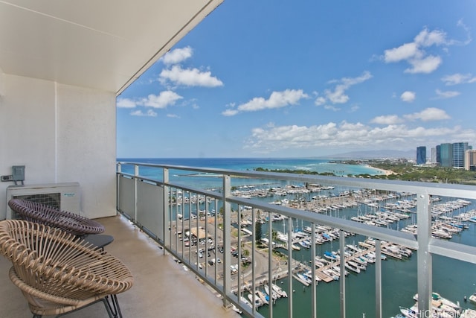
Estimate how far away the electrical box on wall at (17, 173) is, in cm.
379.5
